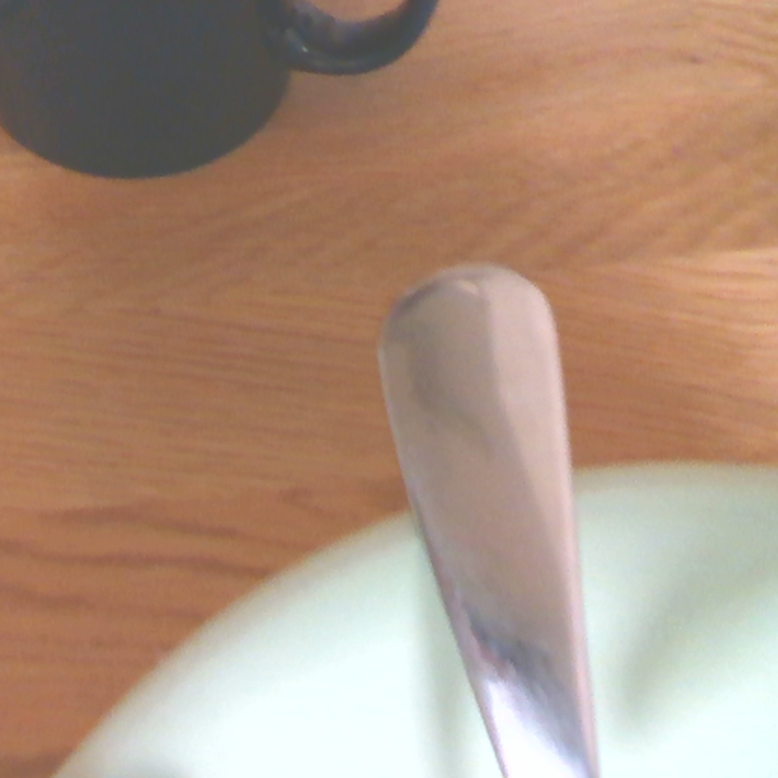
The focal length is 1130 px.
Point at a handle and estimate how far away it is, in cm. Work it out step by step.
Position in the image: (319, 43)
Endpoints: (270, 24), (427, 24)
Apparent size = 427 - 270 = 157 px
Real size: about 3.7 cm
Distance from the camera = focal length * real size / apparent size = 1130 * 3.7 / 157 = 26.6 cm
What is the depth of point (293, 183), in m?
0.289
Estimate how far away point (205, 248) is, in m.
0.279
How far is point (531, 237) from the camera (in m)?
0.282
